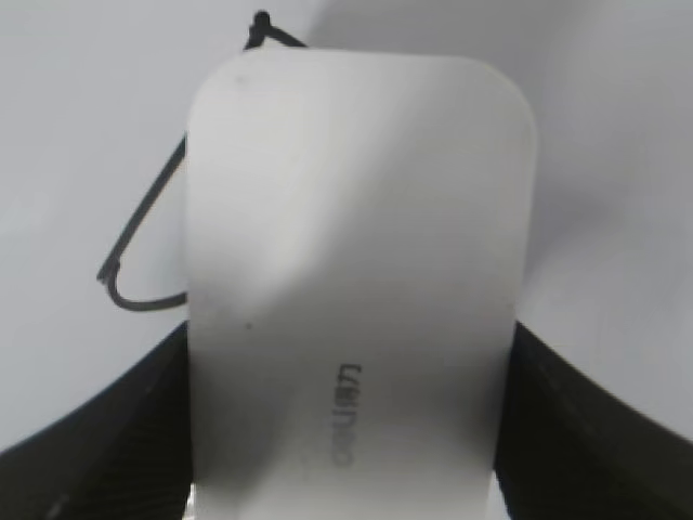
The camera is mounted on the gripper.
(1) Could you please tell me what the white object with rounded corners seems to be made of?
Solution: Probably plastic
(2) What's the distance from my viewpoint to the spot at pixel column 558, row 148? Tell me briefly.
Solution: Somewhere near 15.8 cm.
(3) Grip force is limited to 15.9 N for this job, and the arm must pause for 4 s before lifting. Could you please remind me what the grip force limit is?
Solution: 15.9 N
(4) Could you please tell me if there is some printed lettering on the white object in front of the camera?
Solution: Yes, there is some grey lettering printed on it.
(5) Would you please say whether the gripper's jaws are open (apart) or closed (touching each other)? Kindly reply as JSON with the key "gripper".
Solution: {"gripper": "open"}
